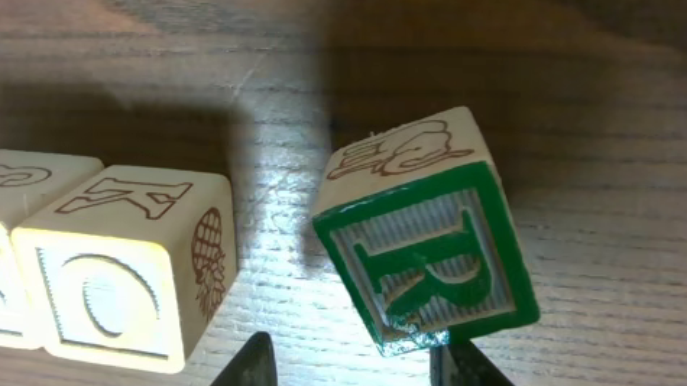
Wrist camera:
How wide does the hand have to open to take the block seen at (412, 223)?
Options: 5.0 centimeters | 2.7 centimeters
Answer: 2.7 centimeters
What length does the block seen at (412, 223) have?
Options: 3.9 centimeters | 8.5 centimeters
Answer: 3.9 centimeters
How far back from the lens is the block seen at (412, 223)?
Options: 12.7 centimeters | 6.9 centimeters
Answer: 6.9 centimeters
